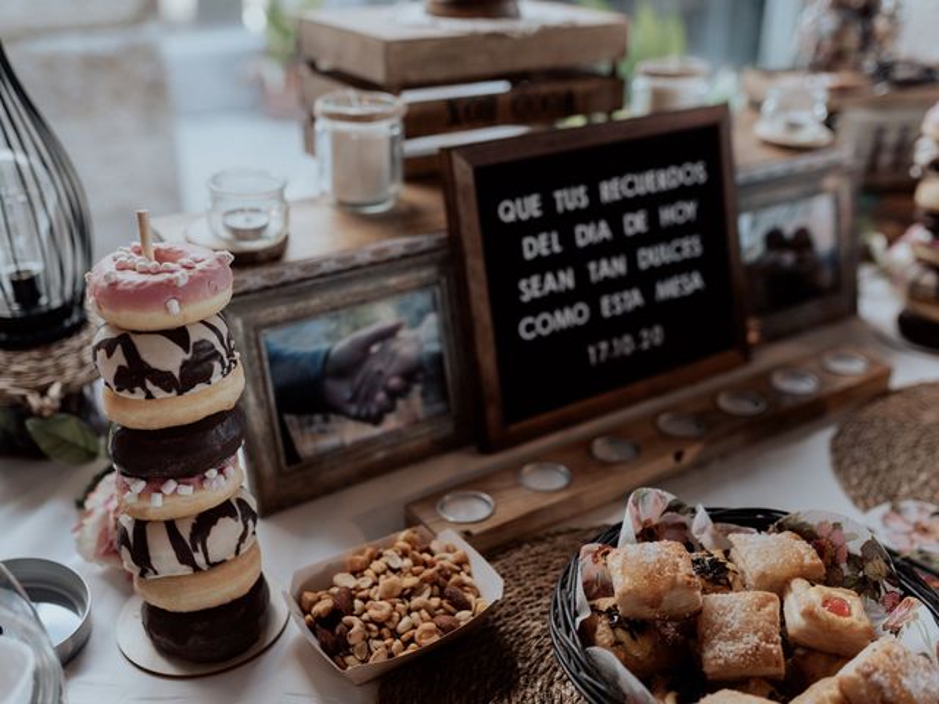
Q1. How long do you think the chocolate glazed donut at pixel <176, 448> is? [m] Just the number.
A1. 0.084

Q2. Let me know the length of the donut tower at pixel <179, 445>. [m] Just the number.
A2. 0.286

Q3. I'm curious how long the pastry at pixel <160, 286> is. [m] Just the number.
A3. 0.087

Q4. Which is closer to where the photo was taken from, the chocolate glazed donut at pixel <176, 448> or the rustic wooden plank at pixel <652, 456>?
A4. chocolate glazed donut

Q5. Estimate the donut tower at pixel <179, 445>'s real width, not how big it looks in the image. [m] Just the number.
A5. 0.081

